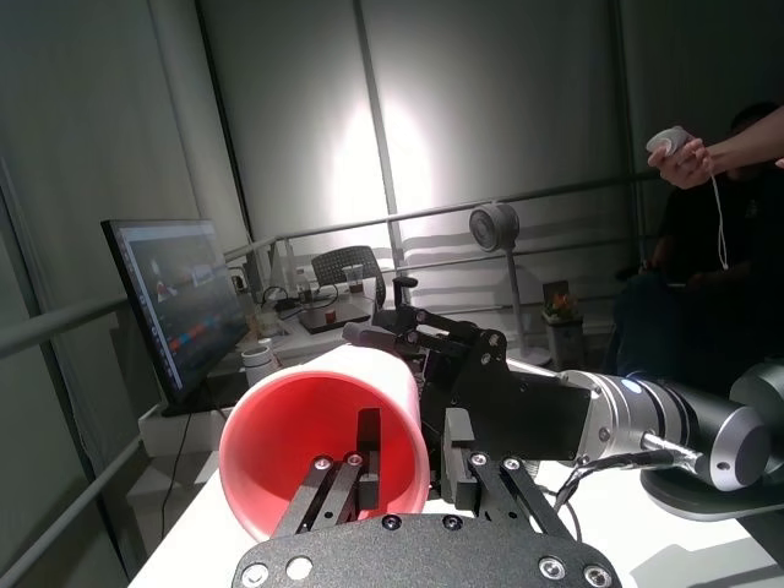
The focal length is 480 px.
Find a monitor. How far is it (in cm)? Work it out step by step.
Location: (172, 295)
Endpoints: (155, 221), (211, 368)
Size in the image = sqrt((211 - 155)**2 + (368 - 221)**2) = 157 px
Real size ~ 35.6 cm
Distance from the camera = focal length * real size / size in the image = 480 * 35.6 / 157 = 108.8 cm
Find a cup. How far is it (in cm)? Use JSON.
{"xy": [308, 441], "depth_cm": 20.0}
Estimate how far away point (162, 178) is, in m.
2.066
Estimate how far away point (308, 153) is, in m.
3.238
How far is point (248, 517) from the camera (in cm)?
16.0
